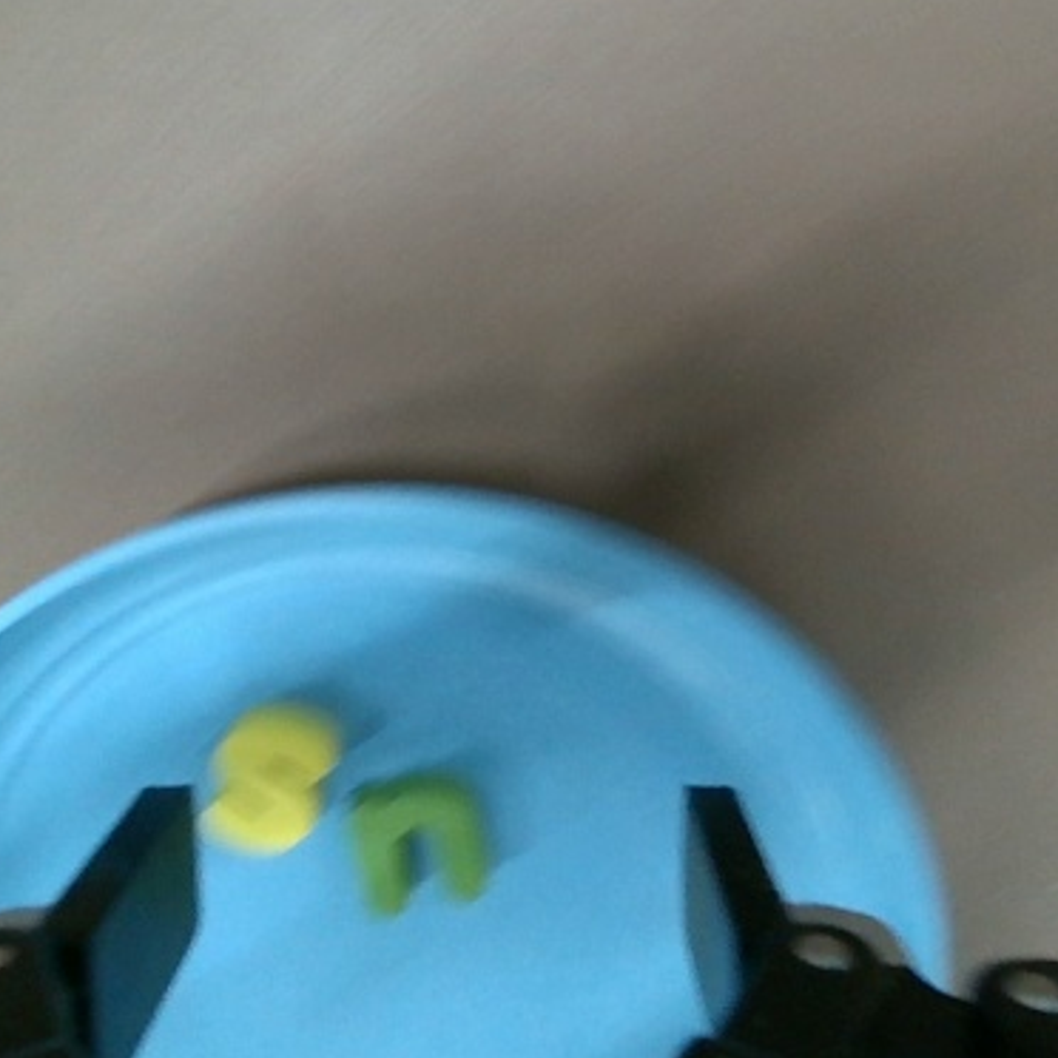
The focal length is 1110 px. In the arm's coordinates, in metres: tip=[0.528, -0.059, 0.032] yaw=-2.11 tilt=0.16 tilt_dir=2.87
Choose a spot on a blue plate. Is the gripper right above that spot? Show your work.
Blue plate: at (530, 649)
Spot straight below the gripper: (443, 717)
Error right in the picture ≈ 0.016 m
Error up in the picture ≈ 0.013 m
Picture right, in the arm's axes = (cos(yaw), sin(yaw)) = (cos(-2.11), sin(-2.11)) = (-0.513, -0.858)
Picture up, in the arm's axes = (-sin(yaw), cos(yaw)) = (0.858, -0.513)
Move = error right × picture right + error up × picture up = 0.016 × (-0.513, -0.858) + 0.013 × (0.858, -0.513) = (0.003, -0.020) m
Goal = tip + move = (0.528, -0.059) + (0.003, -0.020) = (0.531, -0.079) m
Length of the move = √(0.003² + (-0.020)²) = 0.02022 m
Lined up (within 0.02 m)? 0.02022 ≥ 0.02, so no
